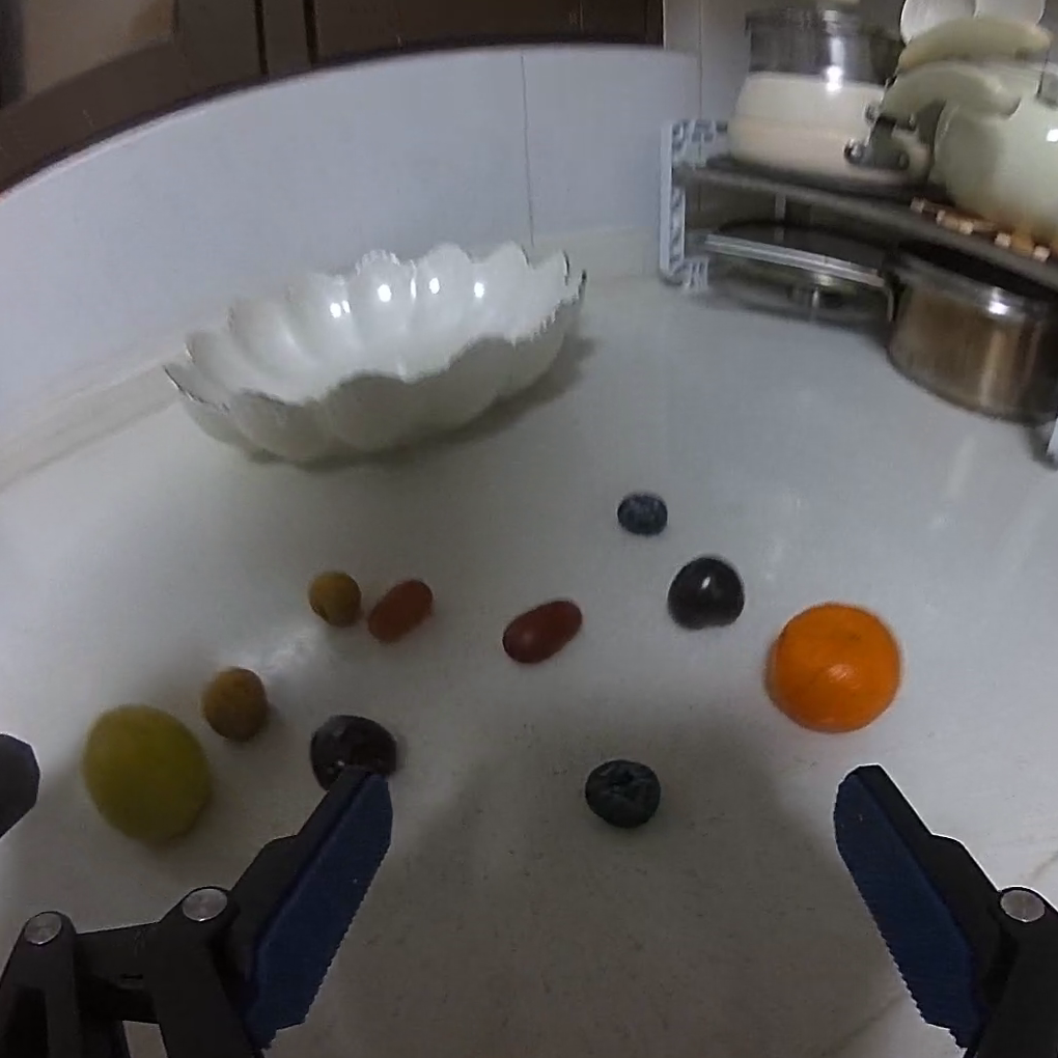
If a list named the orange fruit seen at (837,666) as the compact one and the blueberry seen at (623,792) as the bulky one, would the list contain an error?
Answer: yes
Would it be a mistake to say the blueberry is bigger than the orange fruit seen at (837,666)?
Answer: yes
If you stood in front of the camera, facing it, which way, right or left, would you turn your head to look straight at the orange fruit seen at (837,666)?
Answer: left
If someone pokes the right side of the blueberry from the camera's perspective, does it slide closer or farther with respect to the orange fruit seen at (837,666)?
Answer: farther
